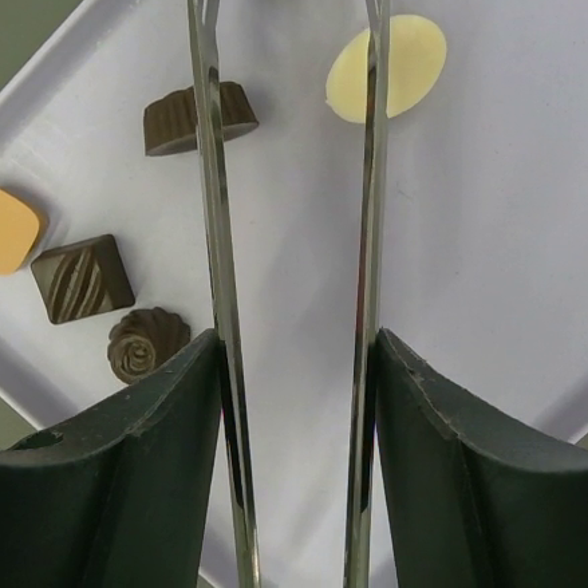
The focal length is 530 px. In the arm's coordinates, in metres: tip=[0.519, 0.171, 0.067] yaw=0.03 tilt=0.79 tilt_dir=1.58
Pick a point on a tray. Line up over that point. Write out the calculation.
Tray: pixel (552, 213)
Spot straight below the gripper: (296, 317)
Offset right in the picture ≈ 0.090 m
Offset up in the picture ≈ 0.038 m
Picture right, in the arm's axes = (cos(yaw), sin(yaw)) = (cos(0.03), sin(0.03)) = (1.000, 0.030)
Picture up, in the arm's axes = (-sin(yaw), cos(yaw)) = (-0.030, 1.000)
Move = offset right * picture right + offset up * picture up = 0.090 * (1.000, 0.030) + 0.038 * (-0.030, 1.000) = (0.089, 0.041) m
Goal = tip + move = (0.519, 0.171) + (0.089, 0.041) = (0.608, 0.212) m
Length of the move = sqrt(0.089^2 + 0.041^2) = 0.098 m
Already lined up (within 0.02 m)? 0.098 >= 0.02, so no
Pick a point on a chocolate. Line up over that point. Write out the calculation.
Chocolate: pixel (85, 279)
Spot straight below the gripper: (296, 317)
Offset right in the picture ≈ -0.071 m
Offset up in the picture ≈ 0.015 m
Picture right, in the arm's axes = (cos(yaw), sin(yaw)) = (cos(0.03), sin(0.03)) = (1.000, 0.030)
Picture up, in the arm's axes = (-sin(yaw), cos(yaw)) = (-0.030, 1.000)
Move = offset right * picture right + offset up * picture up = -0.071 * (1.000, 0.030) + 0.015 * (-0.030, 1.000) = (-0.071, 0.013) m
Goal = tip + move = (0.519, 0.171) + (-0.071, 0.013) = (0.448, 0.184) m
Length of the move = sqrt((-0.071)^2 + 0.013^2) = 0.072 m
Already lined up (within 0.02 m)? 0.072 >= 0.02, so no
